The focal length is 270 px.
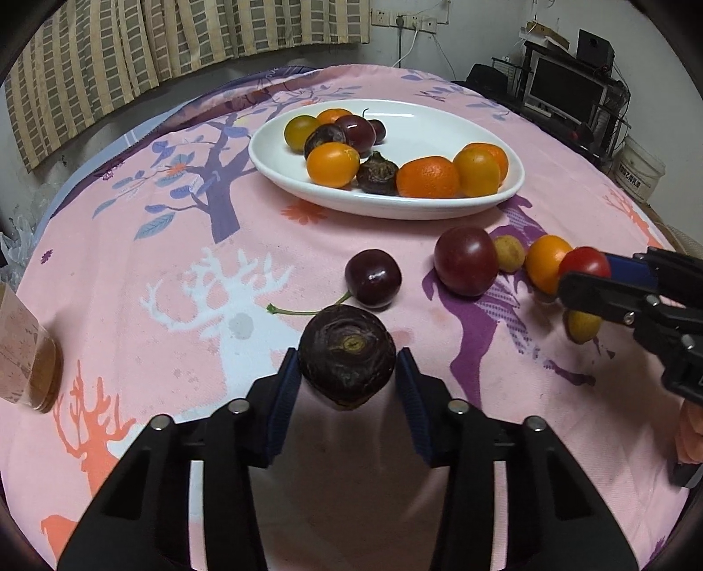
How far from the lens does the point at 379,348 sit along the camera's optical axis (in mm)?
111

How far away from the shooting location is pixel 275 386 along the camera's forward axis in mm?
90

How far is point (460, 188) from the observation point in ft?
0.57

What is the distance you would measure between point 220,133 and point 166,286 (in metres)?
0.28

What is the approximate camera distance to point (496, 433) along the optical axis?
0.07m

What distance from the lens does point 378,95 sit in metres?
0.41

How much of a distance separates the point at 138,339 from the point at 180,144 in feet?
1.02

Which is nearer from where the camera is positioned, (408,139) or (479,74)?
(408,139)

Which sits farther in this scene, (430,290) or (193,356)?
(430,290)

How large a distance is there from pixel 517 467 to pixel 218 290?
167 millimetres

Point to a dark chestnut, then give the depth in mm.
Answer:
(347, 354), 108 mm

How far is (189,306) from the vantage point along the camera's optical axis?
143 mm

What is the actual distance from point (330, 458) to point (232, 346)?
0.07 metres

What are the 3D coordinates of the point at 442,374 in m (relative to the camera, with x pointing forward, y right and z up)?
(0.121, 0.046, -0.041)

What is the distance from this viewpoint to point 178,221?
19.2cm

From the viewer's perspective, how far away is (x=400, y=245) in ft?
0.55

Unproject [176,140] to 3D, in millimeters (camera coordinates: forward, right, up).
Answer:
(299, -255, 222)

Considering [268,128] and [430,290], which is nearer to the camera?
[430,290]
